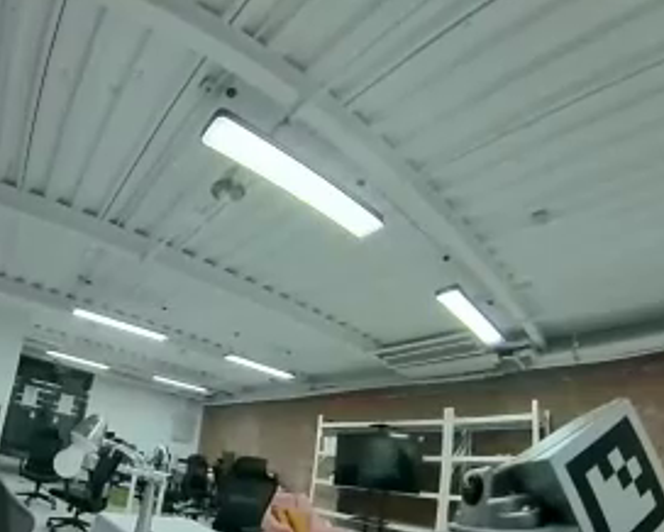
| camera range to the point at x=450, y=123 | 2.24 m. |
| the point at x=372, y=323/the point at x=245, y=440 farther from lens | The point at x=245, y=440. |
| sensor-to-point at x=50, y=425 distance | 3.43 m. |
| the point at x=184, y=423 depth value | 4.67 m. |
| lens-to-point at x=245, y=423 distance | 5.54 m. |
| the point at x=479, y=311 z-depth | 3.40 m. |
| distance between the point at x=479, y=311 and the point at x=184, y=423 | 4.01 m. |
